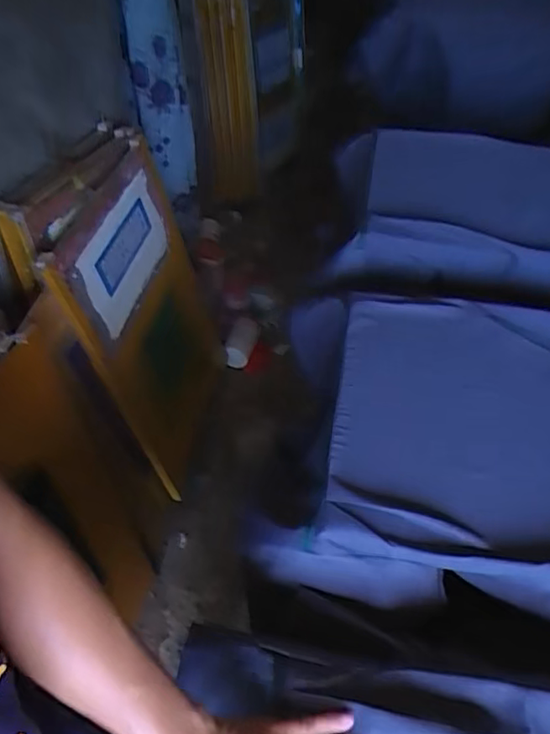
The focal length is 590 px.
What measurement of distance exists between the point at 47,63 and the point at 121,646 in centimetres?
121.0

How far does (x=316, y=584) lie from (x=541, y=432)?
350 millimetres

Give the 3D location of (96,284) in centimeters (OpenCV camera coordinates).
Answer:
(-36.8, -16.9, 121.7)

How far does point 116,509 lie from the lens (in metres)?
1.308

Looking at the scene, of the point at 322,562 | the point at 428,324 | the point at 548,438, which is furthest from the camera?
the point at 428,324

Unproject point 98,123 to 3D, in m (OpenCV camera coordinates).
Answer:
(-0.432, -0.597, 1.452)

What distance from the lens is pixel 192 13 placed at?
75.43 inches

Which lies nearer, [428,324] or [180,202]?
[428,324]

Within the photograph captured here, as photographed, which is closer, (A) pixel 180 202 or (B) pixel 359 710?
(B) pixel 359 710

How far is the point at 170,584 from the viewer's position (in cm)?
152.1

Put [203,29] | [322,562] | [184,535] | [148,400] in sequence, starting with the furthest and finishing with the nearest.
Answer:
[203,29], [184,535], [148,400], [322,562]

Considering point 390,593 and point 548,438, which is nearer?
point 390,593

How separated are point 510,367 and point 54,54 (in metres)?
1.110

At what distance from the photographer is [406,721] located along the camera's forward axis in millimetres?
484

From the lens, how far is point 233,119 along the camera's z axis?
202.5cm

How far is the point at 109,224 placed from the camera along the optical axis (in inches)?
49.63

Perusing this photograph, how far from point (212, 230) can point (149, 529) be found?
1.362 meters

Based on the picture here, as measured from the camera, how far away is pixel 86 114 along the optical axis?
4.723 feet

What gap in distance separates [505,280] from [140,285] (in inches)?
32.06

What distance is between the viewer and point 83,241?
3.914 ft

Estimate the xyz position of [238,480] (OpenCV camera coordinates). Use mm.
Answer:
(-103, 317, 1652)

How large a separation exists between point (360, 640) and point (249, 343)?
142.8 cm

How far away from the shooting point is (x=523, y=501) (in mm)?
699
